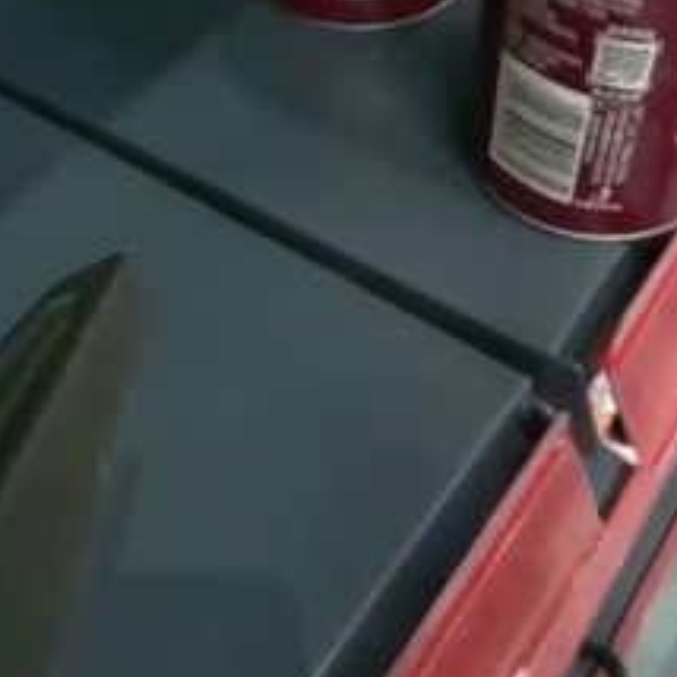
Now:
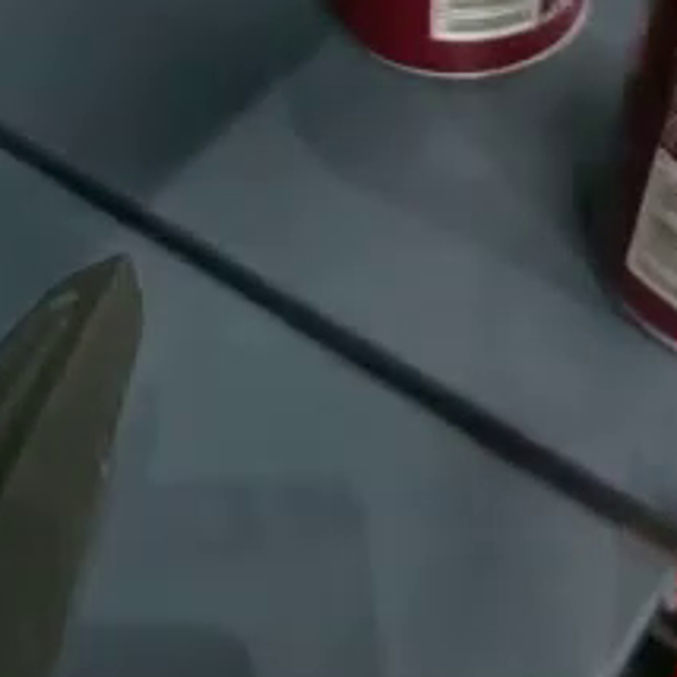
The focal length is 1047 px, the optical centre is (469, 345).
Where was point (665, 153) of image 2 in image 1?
[507, 52]
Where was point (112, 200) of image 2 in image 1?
[74, 125]
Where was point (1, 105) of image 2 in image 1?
out of view
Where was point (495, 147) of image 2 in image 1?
[391, 81]
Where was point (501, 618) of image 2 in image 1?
[389, 415]
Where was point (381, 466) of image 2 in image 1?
[295, 313]
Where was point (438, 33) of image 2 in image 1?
out of view
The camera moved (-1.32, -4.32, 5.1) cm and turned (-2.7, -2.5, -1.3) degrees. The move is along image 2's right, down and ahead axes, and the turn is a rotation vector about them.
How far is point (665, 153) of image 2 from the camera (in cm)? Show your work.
Match in image 1: (507, 52)
Lens distortion: small
Without the rotation = (507, 52) rotated by (2.7, 2.5, 1.3) degrees = (561, -1)
Disparity in y = -1 - 153 = -154 px
Pixels from centre = -1 - 345 = -346 px
Depth = (focal length * move down - pixels from centre * move ahead) / disparity = (1047 * (-4.32) - (-346) * 5.1) / (-154) = (-4523.04 - (-1764.6)) / (-154) = -2758.44 / (-154) = 17.9 cm
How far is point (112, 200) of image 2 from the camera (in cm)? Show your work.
Match in image 1: (74, 125)
Lens distortion: small
Without the rotation = (74, 125) rotated by (2.7, 2.5, 1.3) degrees = (127, 68)
Disparity in y = 68 - 200 = -132 px
Pixels from centre = 68 - 345 = -277 px
Depth = (focal length * move down - pixels from centre * move ahead) / disparity = (1047 * (-4.32) - (-277) * 5.1) / (-132) = (-4523.04 - (-1412.7)) / (-132) = -3110.34 / (-132) = 23.6 cm
